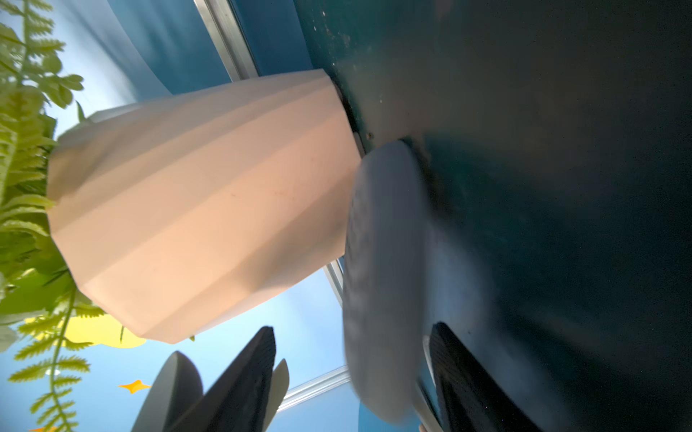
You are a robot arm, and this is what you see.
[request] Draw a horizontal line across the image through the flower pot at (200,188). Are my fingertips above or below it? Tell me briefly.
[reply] The fingertips appear below the flower pot at (200,188) in the image.
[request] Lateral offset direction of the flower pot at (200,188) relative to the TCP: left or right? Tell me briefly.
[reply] Left for the flower pot at (200,188).
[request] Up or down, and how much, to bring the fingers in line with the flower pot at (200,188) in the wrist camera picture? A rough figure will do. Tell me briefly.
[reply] Move 0.03 m up.
